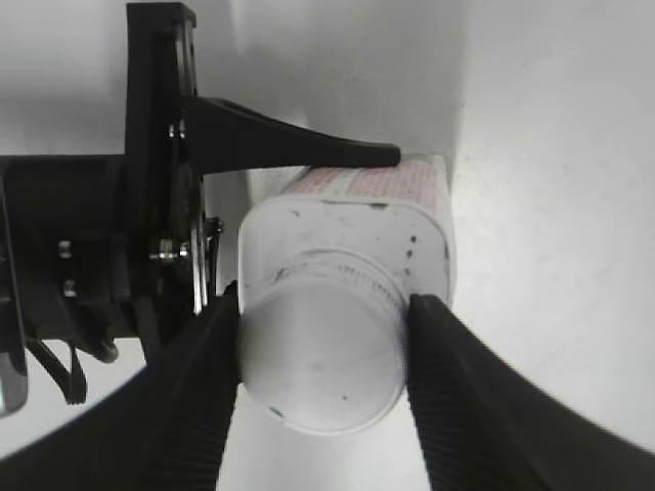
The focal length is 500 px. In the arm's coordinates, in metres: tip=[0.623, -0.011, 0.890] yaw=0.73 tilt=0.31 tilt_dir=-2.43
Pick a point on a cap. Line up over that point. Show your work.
Cap: pixel (321, 347)
Spot straight below the gripper: (325, 332)
Error right in the image ≈ 0.004 m
Error up in the image ≈ 0.007 m (as if seen from straight overhead; perspective puts the point's pixel below the landing spot)
Image right, in the arm's axes = (cos(yaw), sin(yaw)) = (cos(0.73), sin(0.73)) = (0.745, 0.667)
Image up, in the arm's axes = (-sin(yaw), cos(yaw)) = (-0.667, 0.745)
Move = error right × image right + error up × image up = 0.004 × (0.745, 0.667) + 0.007 × (-0.667, 0.745) = (-0.002, 0.008) m
Goal = tip + move = (0.623, -0.011) + (-0.002, 0.008) = (0.621, -0.003) m
Distance to move = √((-0.002)² + 0.008²) = 0.008 m
Lined up before moving (within 0.02 m)? 0.008 < 0.02, so yes
